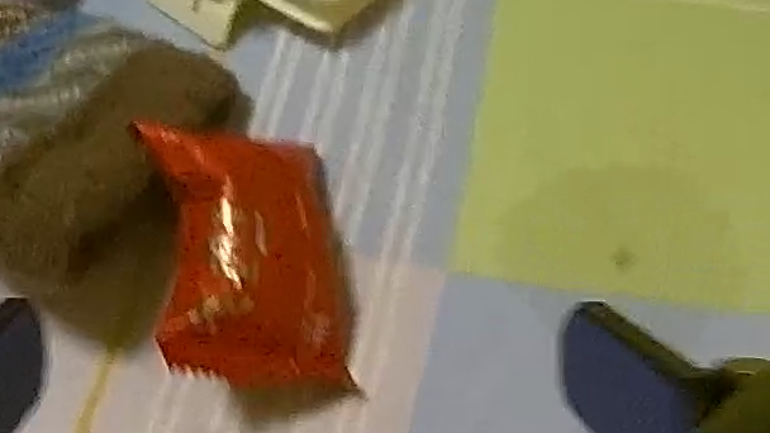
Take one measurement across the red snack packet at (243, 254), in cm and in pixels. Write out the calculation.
Physical size: about 5.8 cm
Endpoints: (230, 134), (258, 385)
Size in the image = sqrt((258 - 230)^2 + (385 - 134)^2) = 253 px
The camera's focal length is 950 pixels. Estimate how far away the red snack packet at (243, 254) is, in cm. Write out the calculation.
Distance from the camera = focal length * physical size / size in the image = 950 * 5.8 / 253 = 21.8 cm
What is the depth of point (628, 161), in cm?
24.1
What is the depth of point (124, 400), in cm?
21.9
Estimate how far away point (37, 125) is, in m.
0.213
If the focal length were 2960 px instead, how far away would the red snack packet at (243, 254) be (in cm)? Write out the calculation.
Distance from the camera = focal length * physical size / size in the image = 2960 * 5.8 / 253 = 67.9 cm
